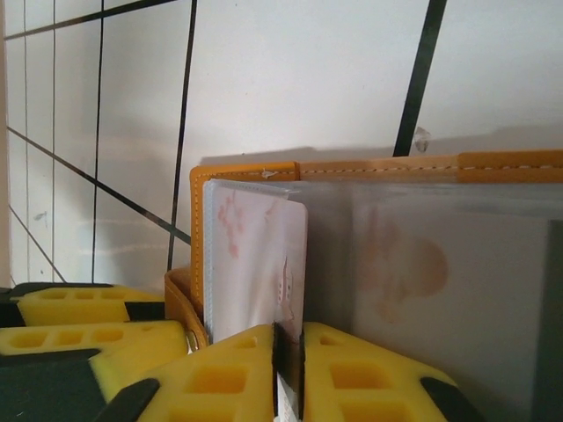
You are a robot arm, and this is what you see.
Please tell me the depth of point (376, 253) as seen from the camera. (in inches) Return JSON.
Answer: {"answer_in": 3.2}
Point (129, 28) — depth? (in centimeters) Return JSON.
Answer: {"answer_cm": 17.8}
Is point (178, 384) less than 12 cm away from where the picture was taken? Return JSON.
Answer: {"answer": true}
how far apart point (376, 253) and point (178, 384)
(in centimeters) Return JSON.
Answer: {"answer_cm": 5.0}
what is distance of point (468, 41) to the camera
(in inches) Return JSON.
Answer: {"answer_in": 2.8}
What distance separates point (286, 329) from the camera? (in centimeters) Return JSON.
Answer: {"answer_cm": 9.1}
